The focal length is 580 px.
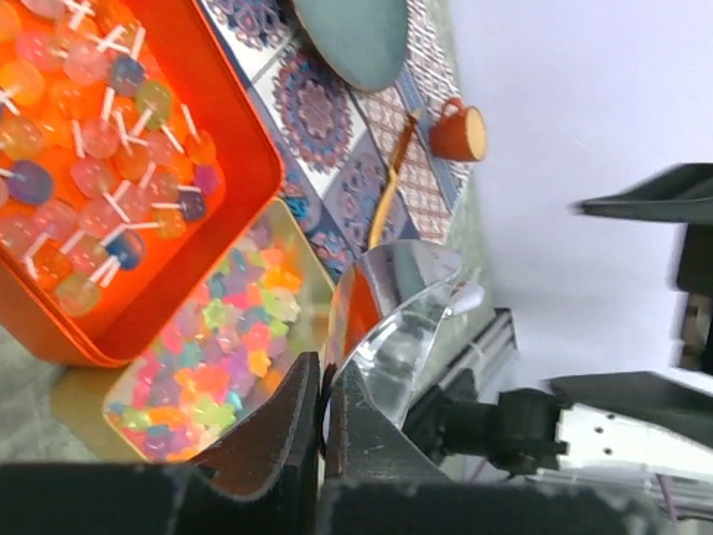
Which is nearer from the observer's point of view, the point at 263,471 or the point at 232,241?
the point at 263,471

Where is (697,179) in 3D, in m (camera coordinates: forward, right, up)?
(0.250, 0.148, 0.038)

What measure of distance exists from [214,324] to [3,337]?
0.430ft

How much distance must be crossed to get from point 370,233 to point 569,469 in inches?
12.36

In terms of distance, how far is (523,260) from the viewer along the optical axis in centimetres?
87.9

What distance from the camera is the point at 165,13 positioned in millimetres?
347

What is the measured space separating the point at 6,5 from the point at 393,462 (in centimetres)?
32.4

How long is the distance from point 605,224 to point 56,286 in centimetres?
71.6

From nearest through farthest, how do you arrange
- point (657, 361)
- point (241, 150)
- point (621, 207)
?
1. point (621, 207)
2. point (241, 150)
3. point (657, 361)

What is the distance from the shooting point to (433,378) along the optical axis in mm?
690

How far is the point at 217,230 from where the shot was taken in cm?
37.4

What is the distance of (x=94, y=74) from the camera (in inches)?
13.02

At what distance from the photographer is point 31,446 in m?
0.294

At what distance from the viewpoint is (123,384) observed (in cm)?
32.8

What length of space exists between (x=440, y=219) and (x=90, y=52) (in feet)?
1.559

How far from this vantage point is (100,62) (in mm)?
333

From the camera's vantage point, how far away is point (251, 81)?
0.453 metres

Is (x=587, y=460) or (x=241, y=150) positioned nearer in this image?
(x=241, y=150)

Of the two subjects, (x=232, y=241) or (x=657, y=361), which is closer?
(x=232, y=241)

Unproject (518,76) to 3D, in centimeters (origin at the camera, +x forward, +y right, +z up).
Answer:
(80.9, 22.5, 26.3)

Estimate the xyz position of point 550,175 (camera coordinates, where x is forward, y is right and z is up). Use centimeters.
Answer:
(82.4, 27.6, 13.0)

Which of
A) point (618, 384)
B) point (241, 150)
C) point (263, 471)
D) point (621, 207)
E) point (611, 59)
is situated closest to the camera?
point (263, 471)

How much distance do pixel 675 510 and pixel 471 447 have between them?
365mm
